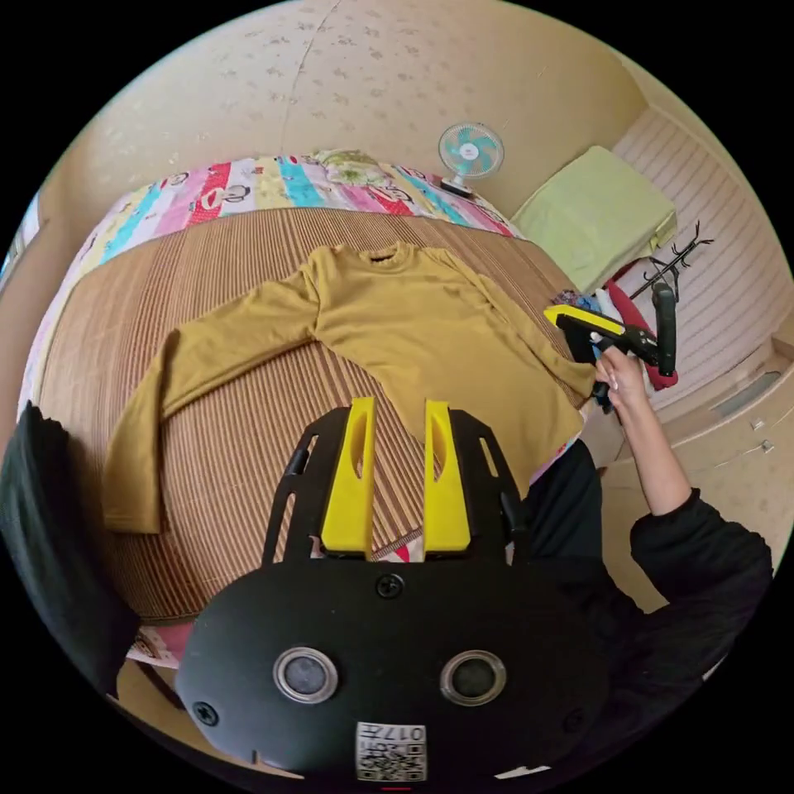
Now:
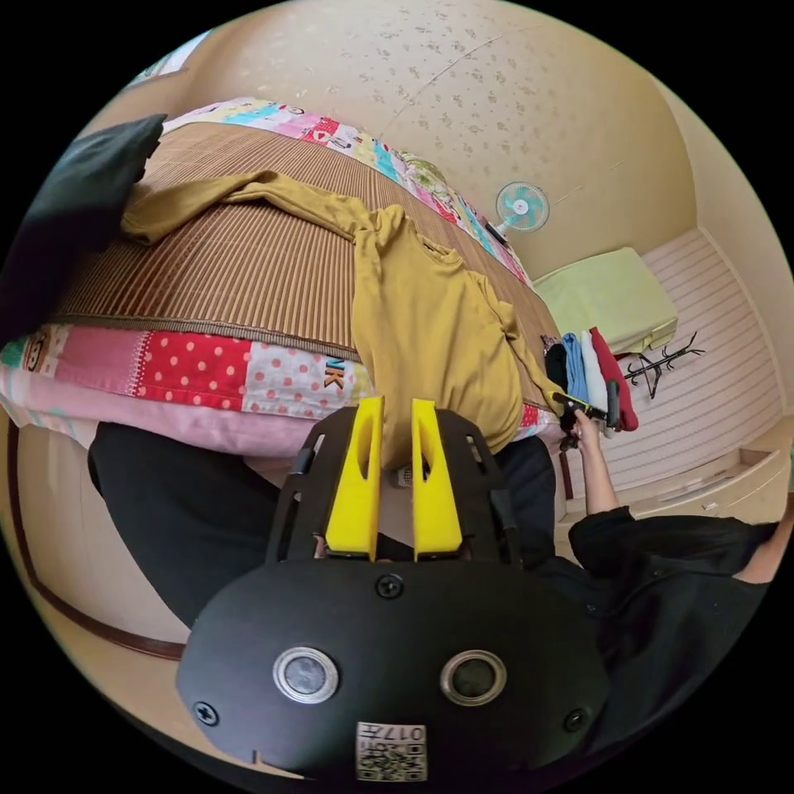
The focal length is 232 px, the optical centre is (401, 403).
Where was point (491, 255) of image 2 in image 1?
[463, 227]
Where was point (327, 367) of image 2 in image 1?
hidden
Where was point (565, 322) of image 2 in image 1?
[564, 250]
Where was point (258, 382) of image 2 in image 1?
hidden
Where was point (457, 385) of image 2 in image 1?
hidden
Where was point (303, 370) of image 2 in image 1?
hidden
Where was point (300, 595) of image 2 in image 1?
on the gripper
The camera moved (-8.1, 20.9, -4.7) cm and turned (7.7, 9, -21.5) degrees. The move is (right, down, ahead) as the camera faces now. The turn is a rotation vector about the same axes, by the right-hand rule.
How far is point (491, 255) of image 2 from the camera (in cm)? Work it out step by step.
Match in image 1: (463, 227)
Lens distortion: too large to triangulate
Estimated depth ≈ 86.5 cm
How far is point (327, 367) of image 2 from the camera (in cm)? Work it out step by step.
Match in image 1: hidden, so can't triangulate
Estimated depth ≈ 22.5 cm
